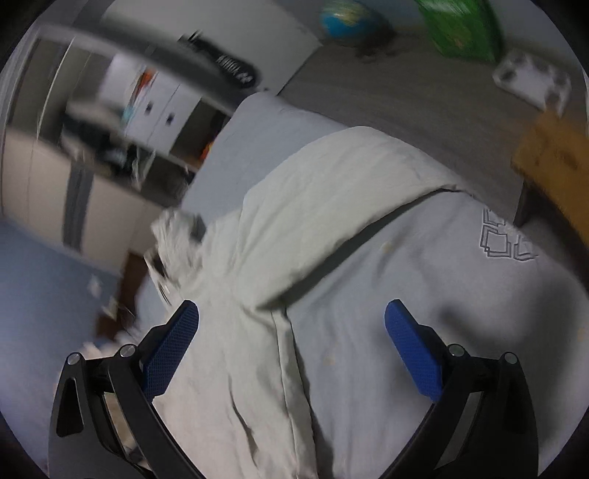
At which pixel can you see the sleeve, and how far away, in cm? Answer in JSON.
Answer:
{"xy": [342, 206], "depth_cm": 23.0}

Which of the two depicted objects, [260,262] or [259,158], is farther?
[259,158]

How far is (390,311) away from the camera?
0.106 metres

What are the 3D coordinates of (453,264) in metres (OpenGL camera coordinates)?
(0.120, -0.018, -0.139)

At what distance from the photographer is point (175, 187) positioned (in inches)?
69.34

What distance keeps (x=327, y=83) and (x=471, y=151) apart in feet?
3.574

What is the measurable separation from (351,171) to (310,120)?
0.206 metres

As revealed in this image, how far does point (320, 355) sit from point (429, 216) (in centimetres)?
16.2

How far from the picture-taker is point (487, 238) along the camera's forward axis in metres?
0.125

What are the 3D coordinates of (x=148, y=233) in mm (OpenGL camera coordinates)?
(-1194, 54, -1580)

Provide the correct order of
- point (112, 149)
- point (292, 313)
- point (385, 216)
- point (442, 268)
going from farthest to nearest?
1. point (112, 149)
2. point (292, 313)
3. point (385, 216)
4. point (442, 268)

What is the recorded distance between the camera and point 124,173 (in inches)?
53.94

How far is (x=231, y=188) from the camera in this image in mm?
548

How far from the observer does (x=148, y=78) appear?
102.3cm

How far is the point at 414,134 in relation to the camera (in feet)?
2.014

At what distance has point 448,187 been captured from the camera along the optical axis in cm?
16.4

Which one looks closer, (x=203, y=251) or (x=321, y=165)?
(x=321, y=165)

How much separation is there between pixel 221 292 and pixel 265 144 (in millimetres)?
341
